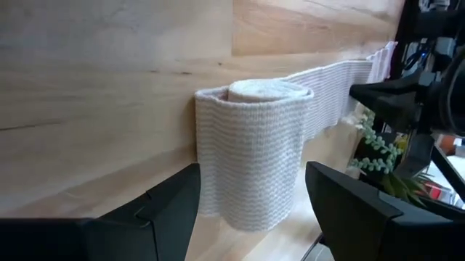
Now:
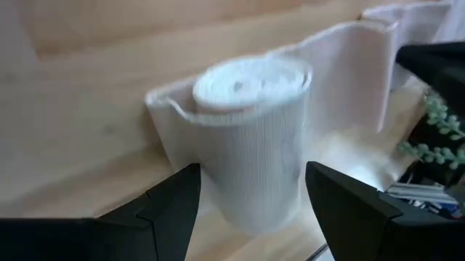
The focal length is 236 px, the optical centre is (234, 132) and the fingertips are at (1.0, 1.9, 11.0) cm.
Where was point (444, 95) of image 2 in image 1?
[378, 115]
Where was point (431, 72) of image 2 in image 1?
[370, 100]
